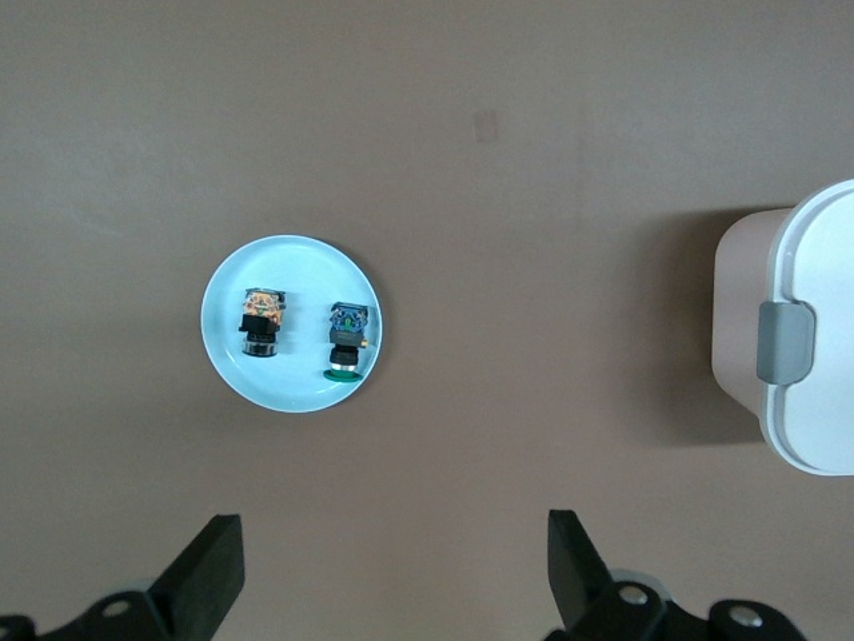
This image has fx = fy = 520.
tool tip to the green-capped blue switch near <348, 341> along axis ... 35.2 centimeters
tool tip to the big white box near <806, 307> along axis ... 23.0 centimeters
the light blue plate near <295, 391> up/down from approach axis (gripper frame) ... down 4.2 centimeters
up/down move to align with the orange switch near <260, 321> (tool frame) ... up 3.7 centimeters
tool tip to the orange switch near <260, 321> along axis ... 34.9 centimeters
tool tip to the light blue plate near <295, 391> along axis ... 38.5 centimeters
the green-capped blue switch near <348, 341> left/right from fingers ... left 7.2 centimeters
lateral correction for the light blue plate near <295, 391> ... left
